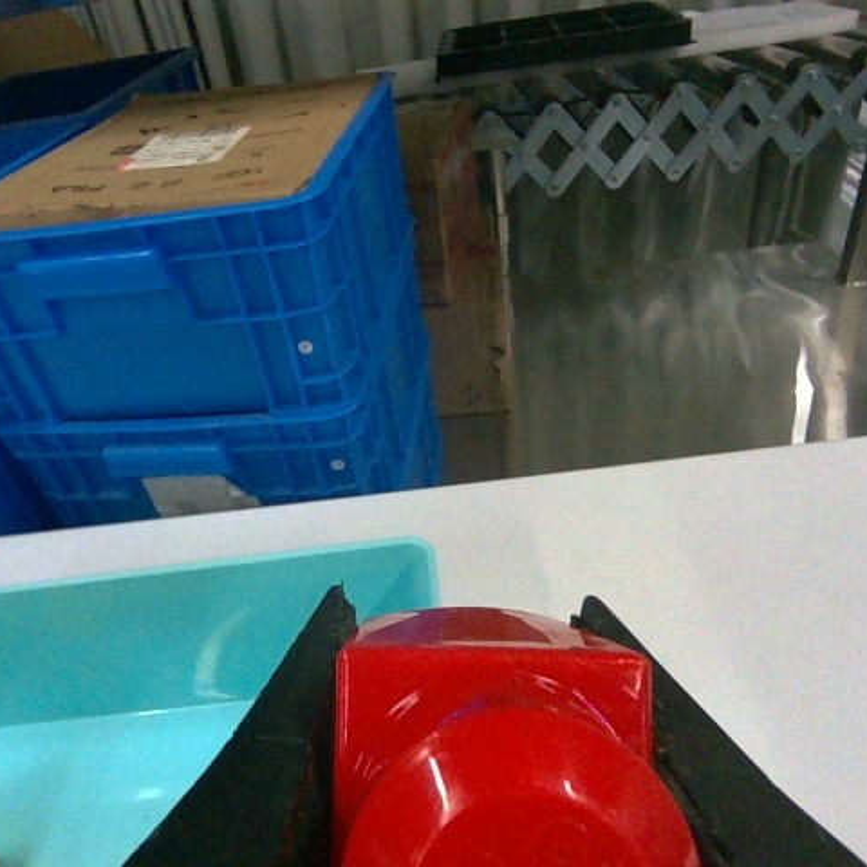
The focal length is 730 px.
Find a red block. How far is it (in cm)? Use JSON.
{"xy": [495, 730], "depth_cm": 6.2}
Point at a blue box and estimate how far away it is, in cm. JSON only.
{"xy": [49, 714], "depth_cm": 41.0}
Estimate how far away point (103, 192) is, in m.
0.576
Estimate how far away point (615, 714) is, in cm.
7.3
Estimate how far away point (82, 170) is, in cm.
62.8
